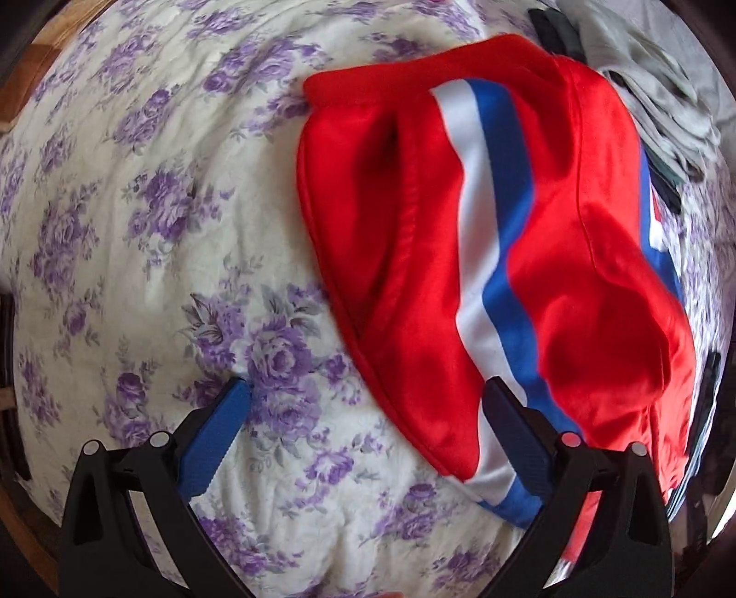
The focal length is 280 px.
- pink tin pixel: Not visible.
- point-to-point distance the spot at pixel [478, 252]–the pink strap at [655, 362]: Not in this picture.
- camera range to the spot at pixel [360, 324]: 10.1 cm.
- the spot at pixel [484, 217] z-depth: 10.3 cm.
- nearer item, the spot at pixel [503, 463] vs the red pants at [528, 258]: The spot at pixel [503, 463].
